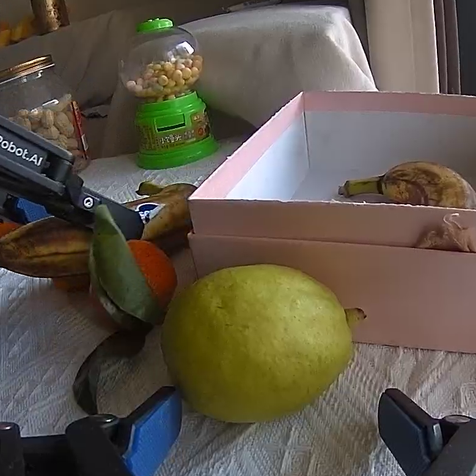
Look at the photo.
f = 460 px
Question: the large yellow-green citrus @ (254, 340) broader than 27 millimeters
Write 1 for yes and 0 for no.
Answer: 1

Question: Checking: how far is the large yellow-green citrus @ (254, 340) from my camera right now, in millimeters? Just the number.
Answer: 146

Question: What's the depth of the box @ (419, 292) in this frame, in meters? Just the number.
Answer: 0.182

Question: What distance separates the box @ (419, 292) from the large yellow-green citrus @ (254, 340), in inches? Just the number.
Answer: 3.0

